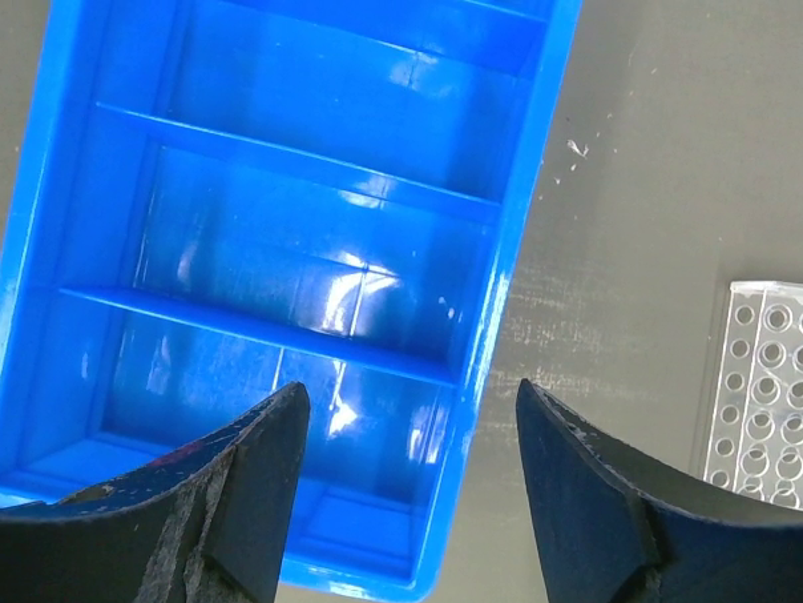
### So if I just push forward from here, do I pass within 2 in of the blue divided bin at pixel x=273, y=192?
no

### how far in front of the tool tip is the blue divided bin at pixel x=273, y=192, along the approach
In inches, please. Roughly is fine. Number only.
6

